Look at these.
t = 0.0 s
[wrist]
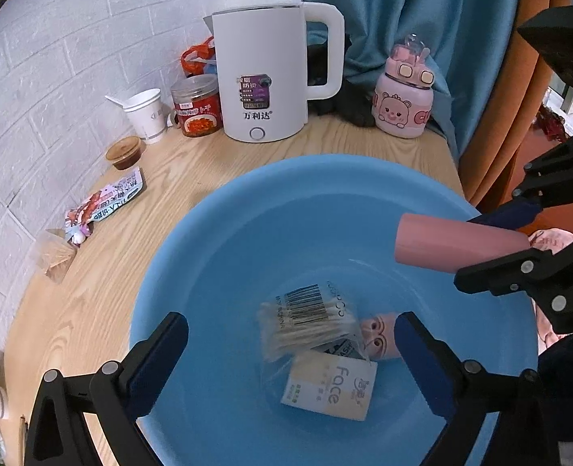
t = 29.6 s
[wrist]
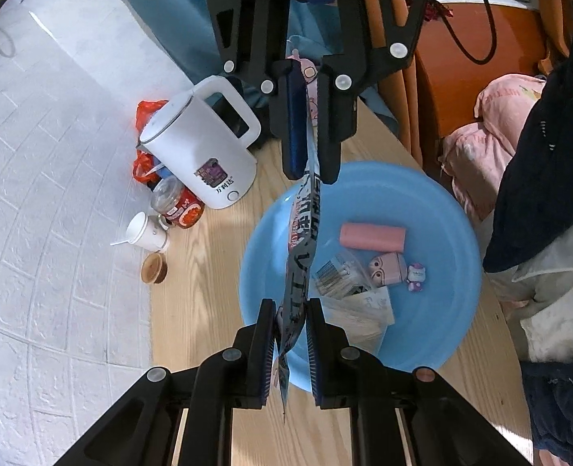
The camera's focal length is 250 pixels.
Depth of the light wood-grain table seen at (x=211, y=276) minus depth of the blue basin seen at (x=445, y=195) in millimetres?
roughly 172 mm
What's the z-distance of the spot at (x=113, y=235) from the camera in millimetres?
roughly 436 mm
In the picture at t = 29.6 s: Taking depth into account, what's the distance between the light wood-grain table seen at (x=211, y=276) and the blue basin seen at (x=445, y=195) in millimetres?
roughly 390 mm
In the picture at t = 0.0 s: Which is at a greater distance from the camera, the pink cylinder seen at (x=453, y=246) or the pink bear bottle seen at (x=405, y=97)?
the pink bear bottle
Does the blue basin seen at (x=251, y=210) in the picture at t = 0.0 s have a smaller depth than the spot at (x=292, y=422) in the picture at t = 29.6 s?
yep
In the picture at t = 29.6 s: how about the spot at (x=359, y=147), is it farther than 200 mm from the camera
yep
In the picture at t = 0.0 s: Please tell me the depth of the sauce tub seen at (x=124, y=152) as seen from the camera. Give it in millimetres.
roughly 338 mm
